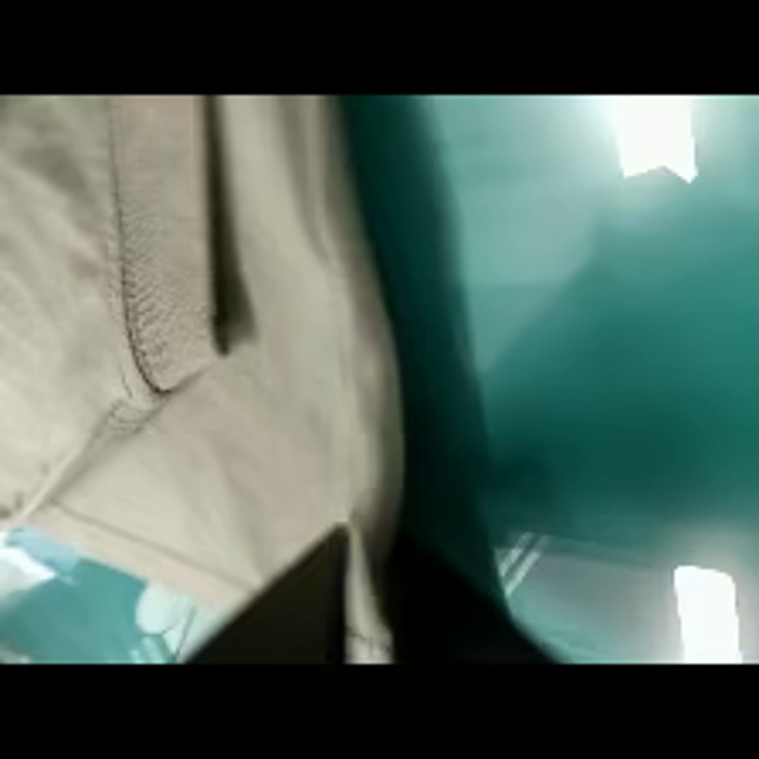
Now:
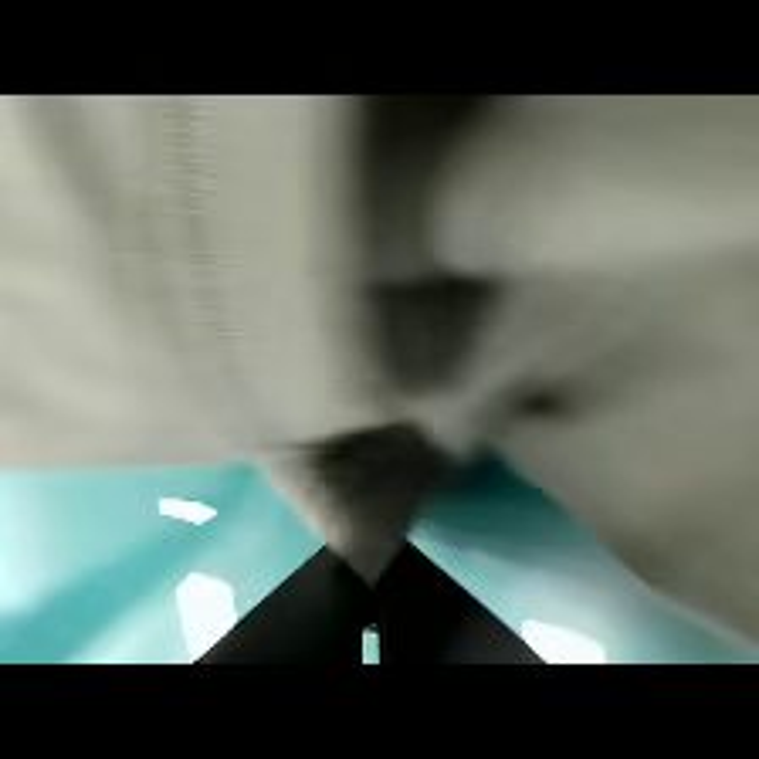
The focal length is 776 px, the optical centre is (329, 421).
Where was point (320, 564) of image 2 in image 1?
on the gripper
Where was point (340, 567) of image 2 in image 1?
on the gripper
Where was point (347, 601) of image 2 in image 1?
on the gripper
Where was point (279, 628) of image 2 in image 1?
on the gripper
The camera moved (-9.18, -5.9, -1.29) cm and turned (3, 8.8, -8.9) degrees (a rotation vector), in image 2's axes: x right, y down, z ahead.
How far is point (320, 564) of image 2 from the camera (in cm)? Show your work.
Same point in image 1: it moves with the camera, so can't triangulate
Depth by eye ≈ 14.1 cm
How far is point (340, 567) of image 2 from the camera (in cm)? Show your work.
Same point in image 1: it moves with the camera, so can't triangulate
Depth by eye ≈ 13.8 cm
